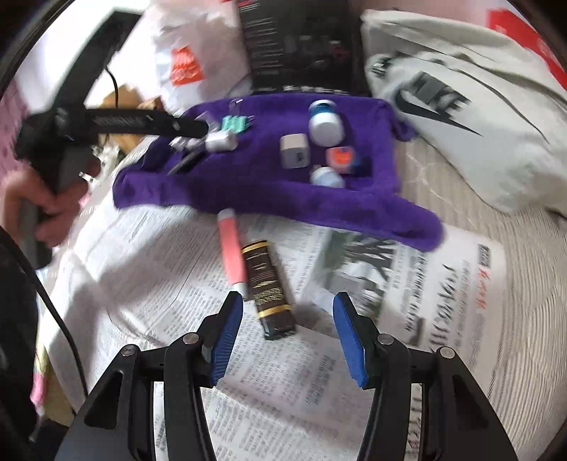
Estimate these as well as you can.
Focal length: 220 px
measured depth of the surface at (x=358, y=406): 10.4 centimeters
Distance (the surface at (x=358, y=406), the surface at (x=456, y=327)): 9.2 centimeters
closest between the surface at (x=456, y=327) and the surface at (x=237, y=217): the surface at (x=456, y=327)
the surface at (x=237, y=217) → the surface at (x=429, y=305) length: 18.4 centimeters
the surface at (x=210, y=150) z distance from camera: 25.7 centimeters
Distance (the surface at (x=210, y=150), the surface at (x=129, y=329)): 23.1 centimeters
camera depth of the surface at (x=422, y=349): 11.8 centimeters
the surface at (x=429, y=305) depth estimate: 13.3 centimeters
